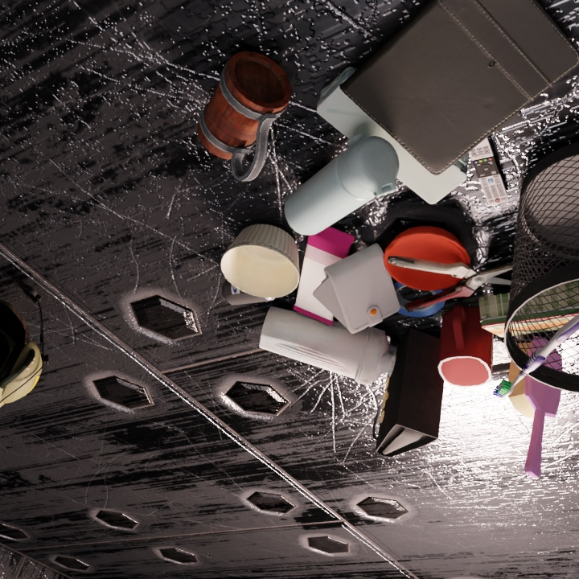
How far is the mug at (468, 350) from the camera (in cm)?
113.7
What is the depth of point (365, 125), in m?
0.851
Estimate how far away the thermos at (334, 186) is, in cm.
91.0
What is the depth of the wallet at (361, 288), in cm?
107.6
